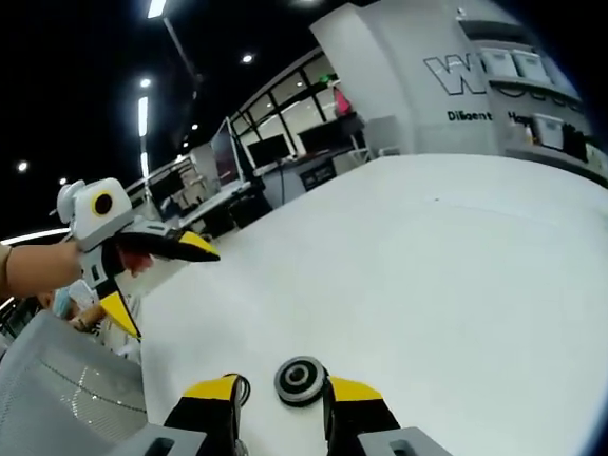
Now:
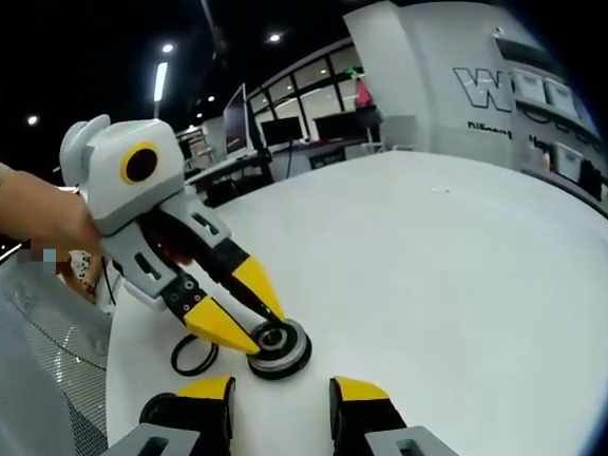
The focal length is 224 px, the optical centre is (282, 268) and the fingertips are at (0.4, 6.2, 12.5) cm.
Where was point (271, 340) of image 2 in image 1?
[296, 376]
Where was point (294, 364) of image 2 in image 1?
[316, 394]
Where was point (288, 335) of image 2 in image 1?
[309, 371]
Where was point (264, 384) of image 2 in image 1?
[292, 411]
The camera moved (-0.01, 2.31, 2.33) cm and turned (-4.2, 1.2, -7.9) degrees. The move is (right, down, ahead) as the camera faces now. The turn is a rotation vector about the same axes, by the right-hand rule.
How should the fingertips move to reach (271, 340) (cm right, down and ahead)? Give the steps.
Same point in image 1: (296, 376)
Lens distortion: too large to triangulate
Estimated depth: about 13.9 cm
Right of the camera: about -0.7 cm
Down from the camera: about 4.7 cm
From the fingertips = (right, down, depth) - fingertips = (-0.7, 4.7, 13.9) - (0.4, 6.2, 12.5) = (-1.1, -1.5, 1.4) cm
Between the fingers? maybe
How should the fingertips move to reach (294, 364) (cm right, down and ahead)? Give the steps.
Same point in image 1: (316, 394)
Lens distortion: too large to triangulate
Estimated depth: about 12.7 cm
Right of the camera: about 0.7 cm
Down from the camera: about 5.9 cm
From the fingertips = (right, down, depth) - fingertips = (0.7, 5.9, 12.7) - (0.4, 6.2, 12.5) = (0.3, -0.3, 0.2) cm
Between the fingers? yes
